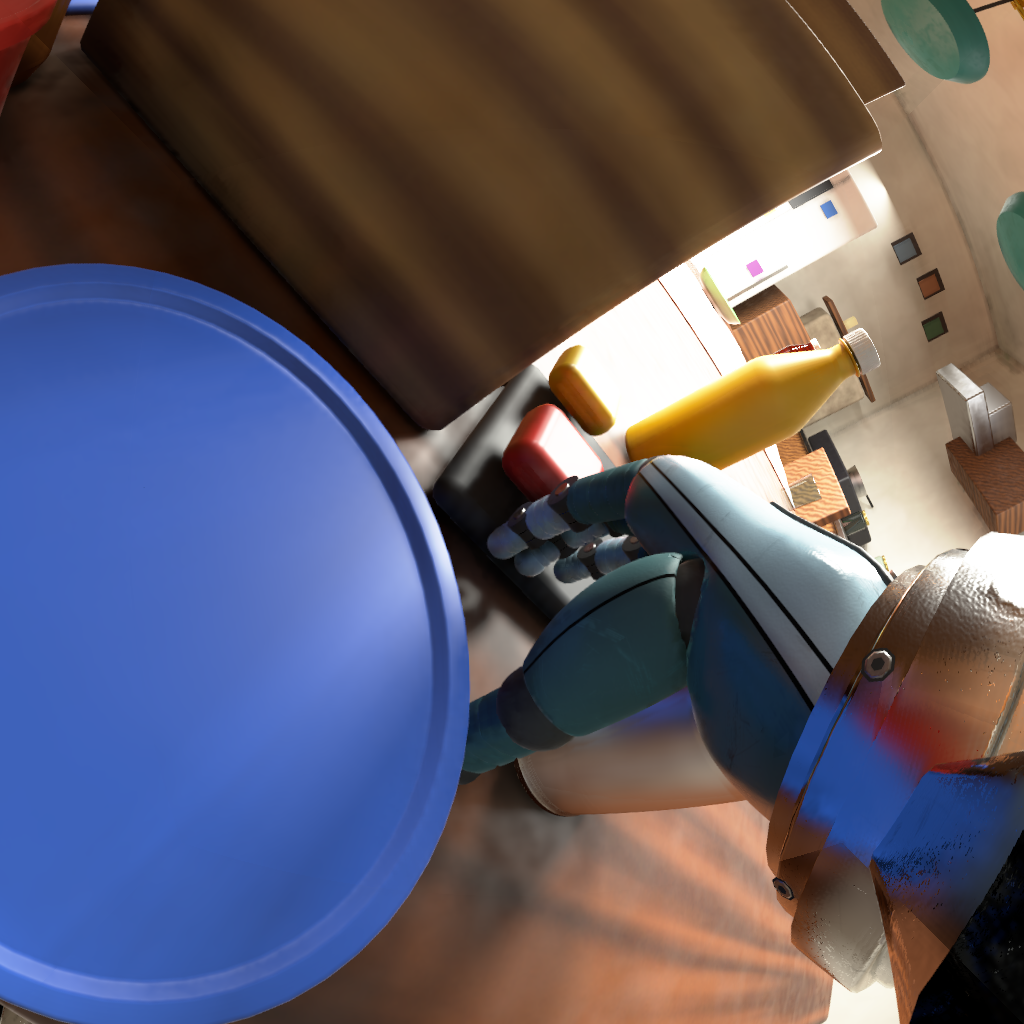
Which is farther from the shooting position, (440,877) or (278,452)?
(440,877)

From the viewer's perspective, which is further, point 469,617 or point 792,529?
point 469,617

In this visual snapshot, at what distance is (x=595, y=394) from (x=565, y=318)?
9.3 centimetres

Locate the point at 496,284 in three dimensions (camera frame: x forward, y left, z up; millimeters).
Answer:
(149, 5, 75)

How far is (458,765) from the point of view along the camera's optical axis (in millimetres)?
66

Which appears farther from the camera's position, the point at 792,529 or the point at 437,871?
the point at 437,871

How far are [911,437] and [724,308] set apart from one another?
3.10 m

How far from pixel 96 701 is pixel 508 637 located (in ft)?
0.53

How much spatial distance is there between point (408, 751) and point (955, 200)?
5.31m

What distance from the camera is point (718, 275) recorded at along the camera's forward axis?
2.79 m

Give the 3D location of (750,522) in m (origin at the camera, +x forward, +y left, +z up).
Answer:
(0.076, -0.040, -0.002)

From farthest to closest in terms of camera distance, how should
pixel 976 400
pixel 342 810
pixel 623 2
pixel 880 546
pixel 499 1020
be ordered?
pixel 880 546
pixel 976 400
pixel 499 1020
pixel 623 2
pixel 342 810

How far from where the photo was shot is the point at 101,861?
0.03m

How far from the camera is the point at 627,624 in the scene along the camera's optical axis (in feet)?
0.25

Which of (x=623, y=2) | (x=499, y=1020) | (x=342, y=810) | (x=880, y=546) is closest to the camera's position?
(x=342, y=810)

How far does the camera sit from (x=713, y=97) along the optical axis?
9.3 cm

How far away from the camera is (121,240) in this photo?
0.11m

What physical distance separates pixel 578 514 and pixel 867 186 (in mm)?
4900

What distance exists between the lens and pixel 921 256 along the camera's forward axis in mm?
2902

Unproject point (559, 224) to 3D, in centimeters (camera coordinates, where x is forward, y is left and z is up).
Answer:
(13.1, -1.4, 8.7)

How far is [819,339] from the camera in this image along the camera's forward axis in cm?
321.5

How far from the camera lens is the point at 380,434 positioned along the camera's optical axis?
0.08m

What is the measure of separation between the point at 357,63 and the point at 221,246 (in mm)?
87
